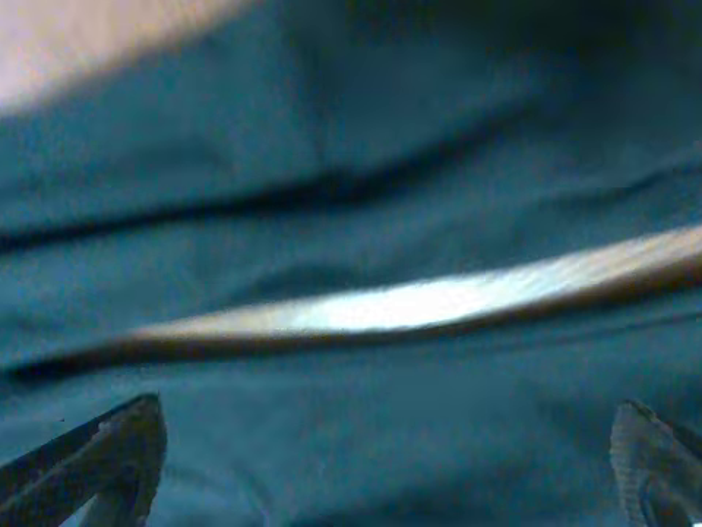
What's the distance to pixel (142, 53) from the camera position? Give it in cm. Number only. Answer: 18.4
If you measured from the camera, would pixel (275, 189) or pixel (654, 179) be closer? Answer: pixel (654, 179)
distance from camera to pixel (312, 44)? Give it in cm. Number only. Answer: 16.4
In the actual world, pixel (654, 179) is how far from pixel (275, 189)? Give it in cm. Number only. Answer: 13.2
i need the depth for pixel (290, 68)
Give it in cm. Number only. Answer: 16.9
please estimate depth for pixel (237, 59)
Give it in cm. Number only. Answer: 17.4
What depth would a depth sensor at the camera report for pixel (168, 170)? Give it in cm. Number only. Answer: 19.6
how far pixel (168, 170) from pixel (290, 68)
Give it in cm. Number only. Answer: 6.6
